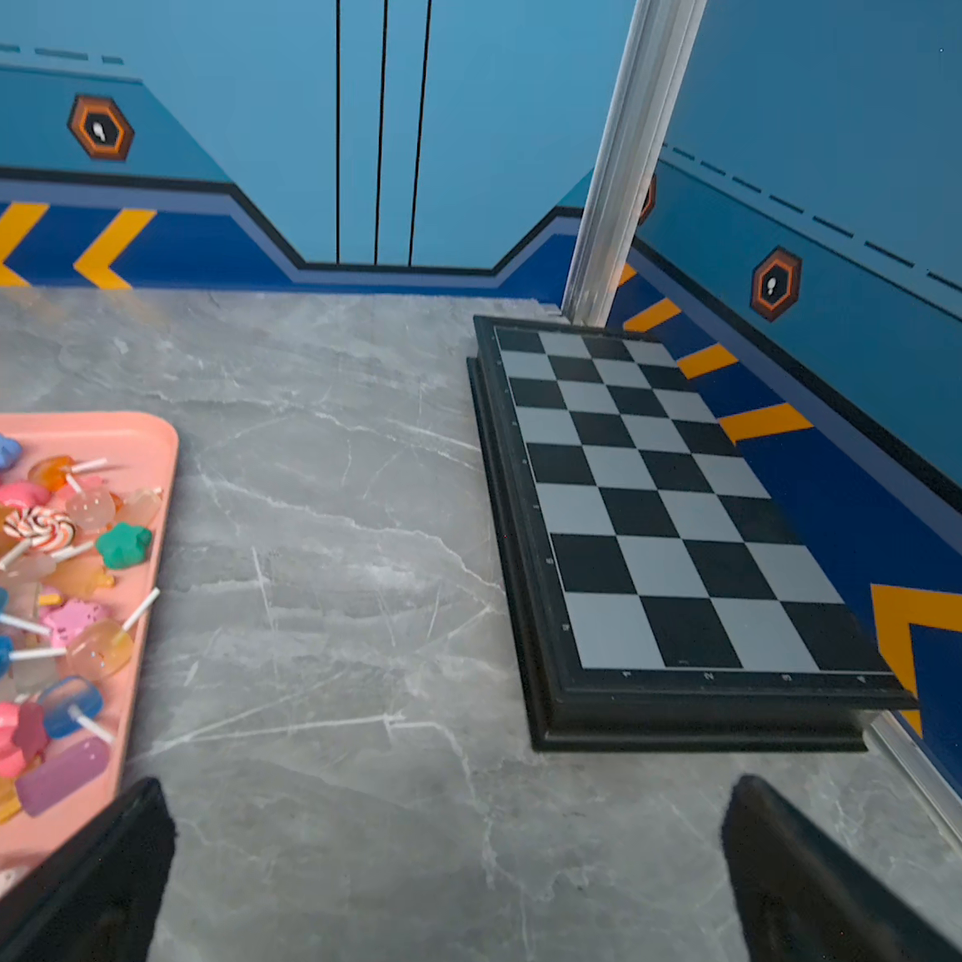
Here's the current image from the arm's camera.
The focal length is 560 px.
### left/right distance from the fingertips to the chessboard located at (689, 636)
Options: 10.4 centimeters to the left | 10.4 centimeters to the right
10.4 centimeters to the right

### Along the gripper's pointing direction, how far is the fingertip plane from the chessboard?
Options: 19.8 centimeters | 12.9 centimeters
12.9 centimeters

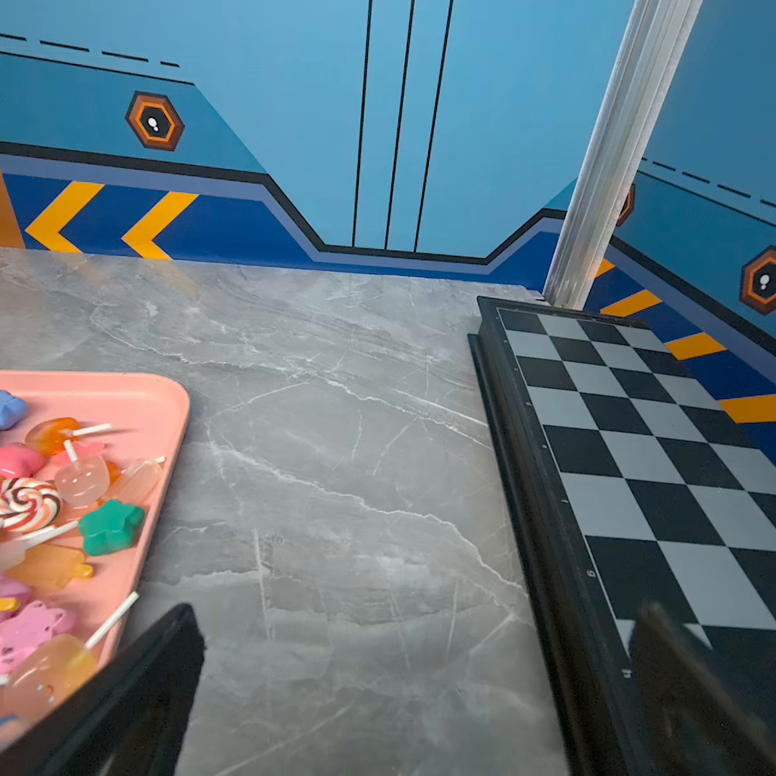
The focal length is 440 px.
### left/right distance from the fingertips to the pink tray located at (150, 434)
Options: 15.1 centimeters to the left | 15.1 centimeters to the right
15.1 centimeters to the left

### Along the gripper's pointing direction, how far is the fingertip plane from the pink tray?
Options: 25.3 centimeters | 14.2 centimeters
14.2 centimeters

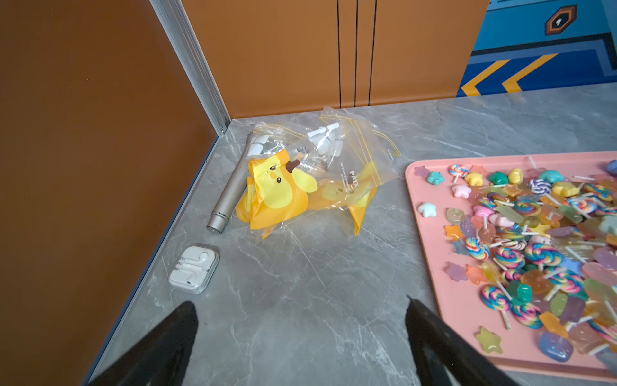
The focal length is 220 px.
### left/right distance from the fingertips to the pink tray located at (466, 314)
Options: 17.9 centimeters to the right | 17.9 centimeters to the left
17.9 centimeters to the right

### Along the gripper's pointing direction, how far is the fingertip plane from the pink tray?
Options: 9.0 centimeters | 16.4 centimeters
9.0 centimeters

